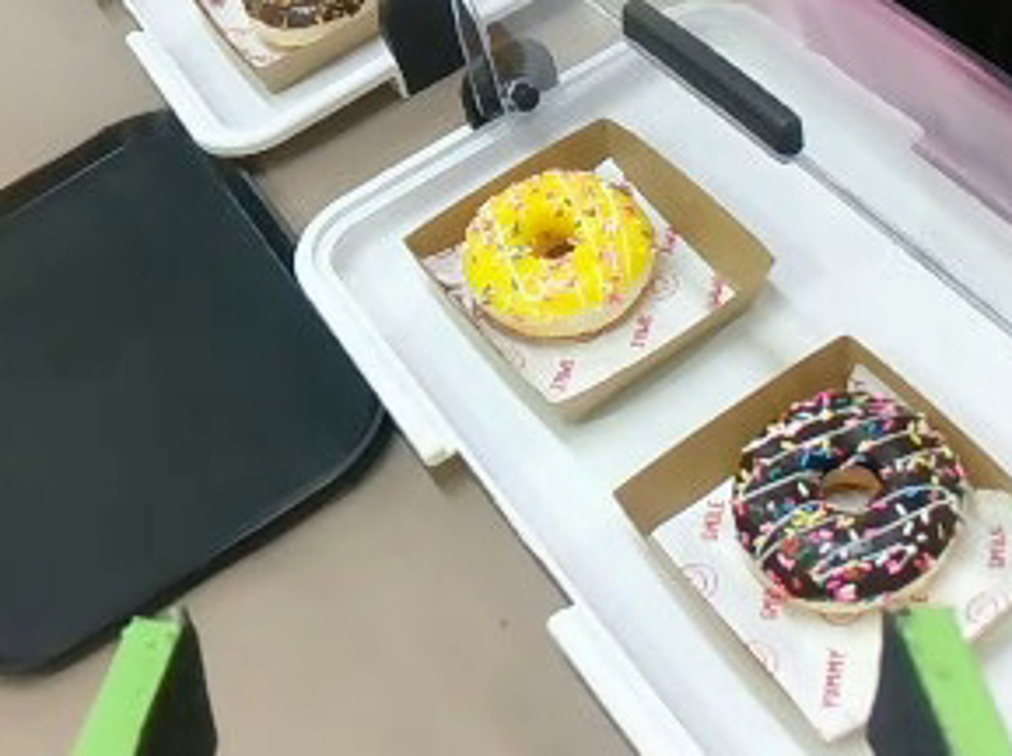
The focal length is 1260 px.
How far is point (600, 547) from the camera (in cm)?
52.5
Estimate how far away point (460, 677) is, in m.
0.509
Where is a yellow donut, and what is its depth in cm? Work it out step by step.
Pixel: (555, 260)
Endpoints: (463, 255), (653, 255)
Span in pixels = 653 − 463 = 190 px
Real span ≈ 9.2 cm
Distance from the camera = focal length × real span / span in pixels = 1260 × 9.2 / 190 = 61.0 cm
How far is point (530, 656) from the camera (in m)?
0.507
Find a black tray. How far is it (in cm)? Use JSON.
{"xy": [113, 397], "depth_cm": 65.7}
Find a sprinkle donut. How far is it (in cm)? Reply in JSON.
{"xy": [845, 488], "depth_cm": 47.8}
